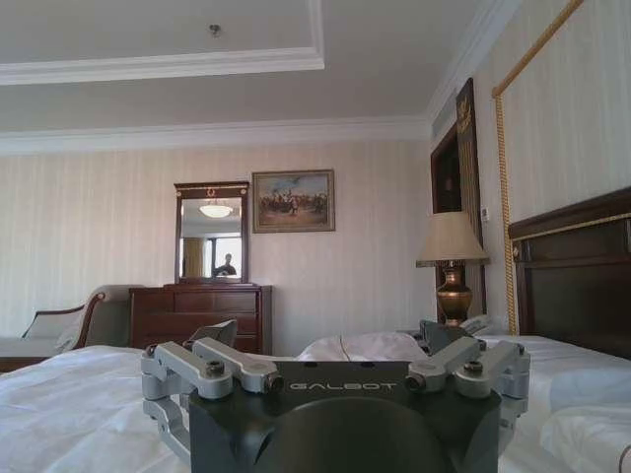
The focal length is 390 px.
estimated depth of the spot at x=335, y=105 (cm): 345
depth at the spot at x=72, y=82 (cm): 293
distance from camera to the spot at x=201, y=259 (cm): 368
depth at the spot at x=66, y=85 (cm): 296
